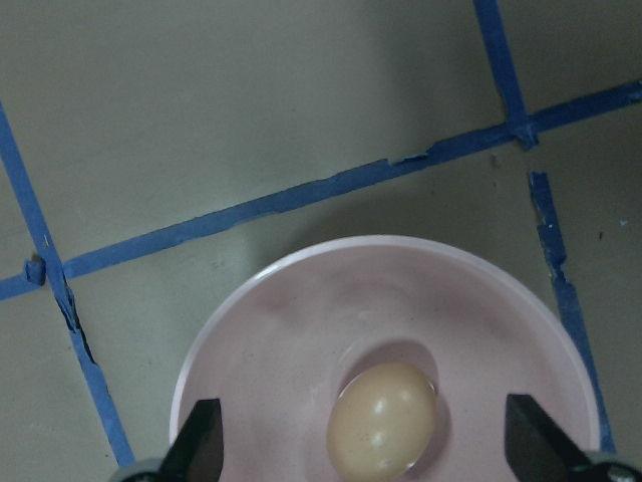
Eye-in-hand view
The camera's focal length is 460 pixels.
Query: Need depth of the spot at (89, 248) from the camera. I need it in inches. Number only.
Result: 9.0
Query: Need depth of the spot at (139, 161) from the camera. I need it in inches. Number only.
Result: 8.8
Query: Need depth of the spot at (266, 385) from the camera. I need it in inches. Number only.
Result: 8.6
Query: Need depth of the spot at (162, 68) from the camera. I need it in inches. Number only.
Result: 8.5
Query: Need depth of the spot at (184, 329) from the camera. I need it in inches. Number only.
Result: 9.1
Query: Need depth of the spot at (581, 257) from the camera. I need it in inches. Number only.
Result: 8.6
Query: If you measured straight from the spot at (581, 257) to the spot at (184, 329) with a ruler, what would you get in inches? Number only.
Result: 7.7
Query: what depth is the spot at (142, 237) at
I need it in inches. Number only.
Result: 8.9
